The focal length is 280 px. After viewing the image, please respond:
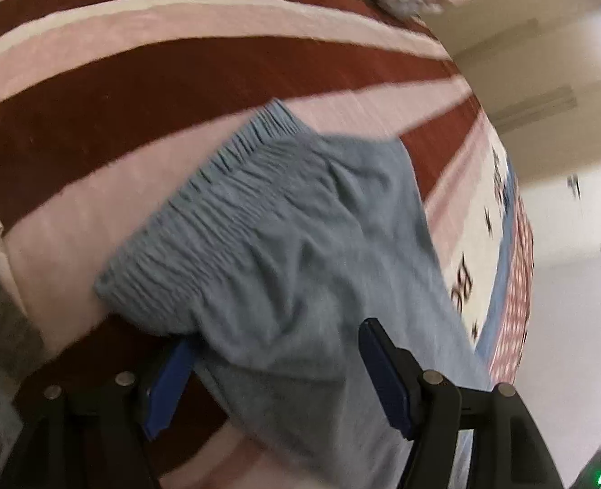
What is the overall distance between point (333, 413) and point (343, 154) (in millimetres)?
162

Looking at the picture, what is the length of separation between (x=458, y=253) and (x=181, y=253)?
1.040 feet

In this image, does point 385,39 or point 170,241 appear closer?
point 170,241

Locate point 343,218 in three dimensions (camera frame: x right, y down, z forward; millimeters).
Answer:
(26, -16, 166)

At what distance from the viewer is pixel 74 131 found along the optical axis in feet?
0.31

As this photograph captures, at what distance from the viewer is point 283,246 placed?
0.14 meters

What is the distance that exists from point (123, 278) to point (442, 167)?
37.8 cm

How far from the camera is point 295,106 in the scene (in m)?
0.19

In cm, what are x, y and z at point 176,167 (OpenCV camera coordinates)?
(-6.1, -3.9, 12.5)

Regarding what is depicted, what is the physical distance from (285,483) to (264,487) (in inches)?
0.57

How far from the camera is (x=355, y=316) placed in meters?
0.15

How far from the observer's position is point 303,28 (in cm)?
23.6

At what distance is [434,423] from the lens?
0.186 ft

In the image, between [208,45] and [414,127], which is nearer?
[208,45]

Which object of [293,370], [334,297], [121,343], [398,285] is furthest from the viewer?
[398,285]

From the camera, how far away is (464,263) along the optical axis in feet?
1.04

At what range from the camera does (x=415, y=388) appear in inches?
2.85

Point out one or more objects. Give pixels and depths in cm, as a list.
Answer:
- bed (110, 81): 10.9 cm
- fleecy striped blanket (191, 58): 14.3 cm
- pants (294, 234): 14.4 cm
